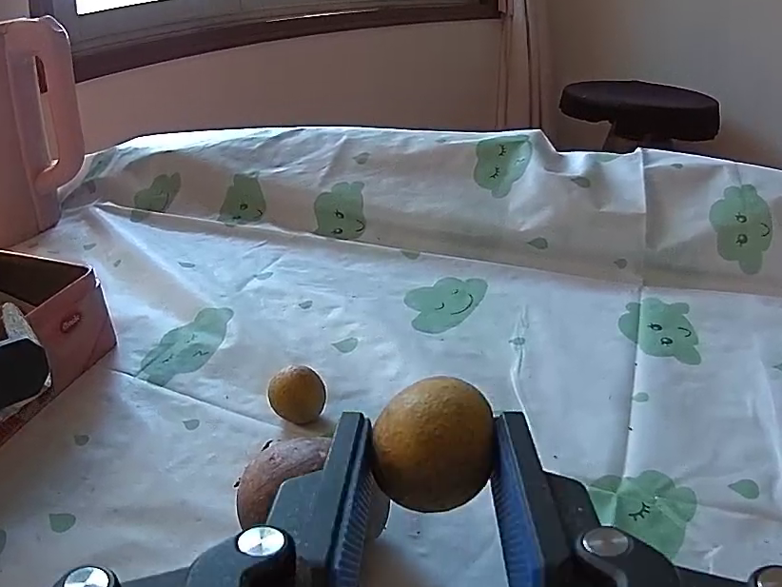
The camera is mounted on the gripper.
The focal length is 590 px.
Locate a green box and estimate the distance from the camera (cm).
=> not found
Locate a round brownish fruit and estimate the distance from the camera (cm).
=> (434, 443), 11 centimetres
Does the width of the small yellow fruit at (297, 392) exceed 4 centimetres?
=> no
